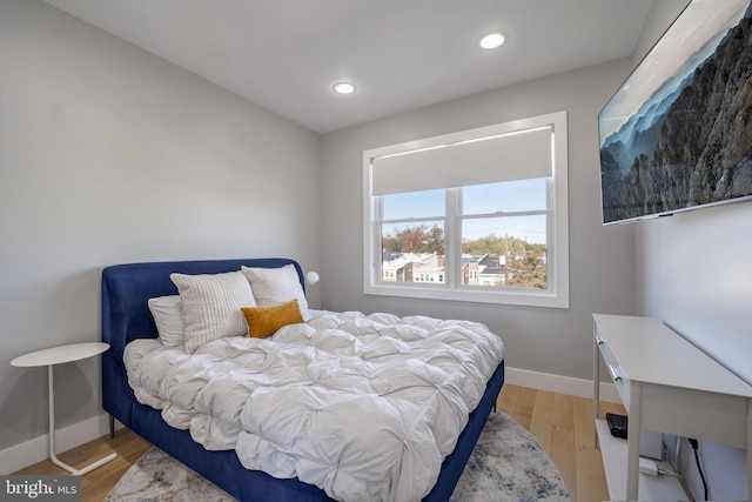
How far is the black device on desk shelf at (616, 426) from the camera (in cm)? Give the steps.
Endpoints: (617, 413), (617, 438)
Real size ≈ 14.2 cm
Size in the image = 438 − 413 = 25 px
Focal length ≈ 310 px
Distance from the camera = focal length × real size ÷ size in the image = 310 × 14.2 ÷ 25 = 176.1 cm
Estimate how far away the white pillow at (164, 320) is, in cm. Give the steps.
Endpoints: (163, 296), (172, 346)
Real size ≈ 34.0 cm
Size in the image = √((172 − 163)² + (346 − 296)²) = 51 px
Distance from the camera = focal length × real size ÷ size in the image = 310 × 34.0 ÷ 51 = 206.7 cm
